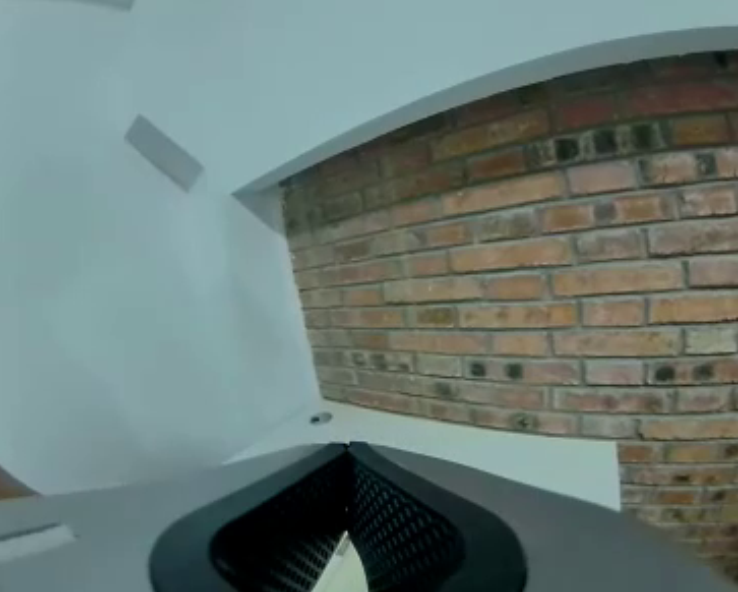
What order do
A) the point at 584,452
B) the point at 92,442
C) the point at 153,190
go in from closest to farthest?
the point at 584,452
the point at 92,442
the point at 153,190

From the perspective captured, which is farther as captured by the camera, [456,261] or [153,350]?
[153,350]

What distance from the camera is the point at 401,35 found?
425 mm

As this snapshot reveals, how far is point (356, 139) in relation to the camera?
0.587 meters

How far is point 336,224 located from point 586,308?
597 millimetres

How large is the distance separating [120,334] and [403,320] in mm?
728

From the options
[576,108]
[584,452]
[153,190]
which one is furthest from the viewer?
[153,190]

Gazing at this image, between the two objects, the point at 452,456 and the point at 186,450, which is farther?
the point at 186,450

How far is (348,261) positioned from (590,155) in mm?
575

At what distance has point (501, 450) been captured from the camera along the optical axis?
1.911ft

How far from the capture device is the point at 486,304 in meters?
0.615

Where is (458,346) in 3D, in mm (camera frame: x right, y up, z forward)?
(200, -113, 667)

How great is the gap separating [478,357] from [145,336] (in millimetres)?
836

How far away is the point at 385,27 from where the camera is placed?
0.434 meters

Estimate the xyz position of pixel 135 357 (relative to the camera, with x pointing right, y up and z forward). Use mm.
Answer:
(-615, -160, 677)

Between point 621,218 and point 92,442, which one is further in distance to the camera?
point 92,442

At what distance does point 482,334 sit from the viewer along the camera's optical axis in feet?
2.071

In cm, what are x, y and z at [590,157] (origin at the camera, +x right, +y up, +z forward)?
(38.7, 24.0, 44.9)

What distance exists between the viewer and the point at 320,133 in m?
0.560

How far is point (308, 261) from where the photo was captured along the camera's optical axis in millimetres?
868

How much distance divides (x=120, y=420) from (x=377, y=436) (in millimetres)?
677

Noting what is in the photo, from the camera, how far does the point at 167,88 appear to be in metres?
0.609

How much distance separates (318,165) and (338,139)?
22.7 centimetres
